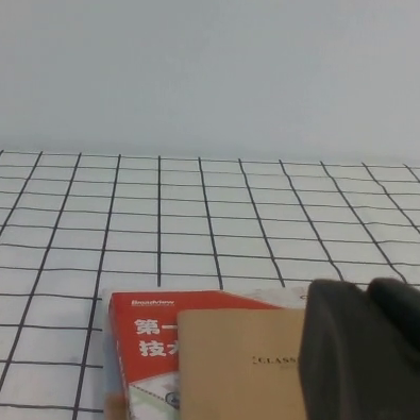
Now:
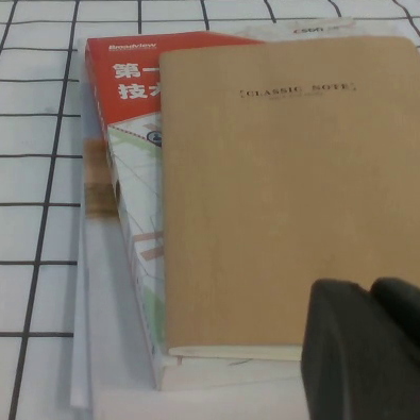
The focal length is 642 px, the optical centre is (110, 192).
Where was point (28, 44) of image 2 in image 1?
[57, 290]
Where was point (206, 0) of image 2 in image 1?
[219, 256]
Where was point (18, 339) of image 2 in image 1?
out of view
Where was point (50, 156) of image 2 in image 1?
[72, 409]
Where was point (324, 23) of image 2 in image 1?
hidden
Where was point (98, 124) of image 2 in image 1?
[119, 380]
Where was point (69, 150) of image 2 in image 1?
[91, 403]
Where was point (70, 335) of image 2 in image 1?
out of view
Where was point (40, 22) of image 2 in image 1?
[69, 270]
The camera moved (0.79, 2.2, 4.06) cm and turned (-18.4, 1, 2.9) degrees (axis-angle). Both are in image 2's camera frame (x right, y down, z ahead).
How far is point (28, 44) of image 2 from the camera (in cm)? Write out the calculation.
In image 1: (57, 290)
Lens distortion: small
Corrected for the turn = (57, 290) rotated by (18.4, -1, -2.9) degrees = (45, 85)
Shift in y = 85 − 44 = 41 px
Pixels from centre = 85 − 192 = -107 px
Depth = (focal length × move down − pixels from centre × move ahead) ÷ shift = (642 × 2.2 − (-107) × 4.06) ÷ 41 = (1412.4 − (-434.42)) ÷ 41 = 1846.82 ÷ 41 = 45.0 cm
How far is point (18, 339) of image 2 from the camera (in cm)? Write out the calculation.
In image 1: out of view, so can't triangulate
Estimated depth ≈ 26.4 cm
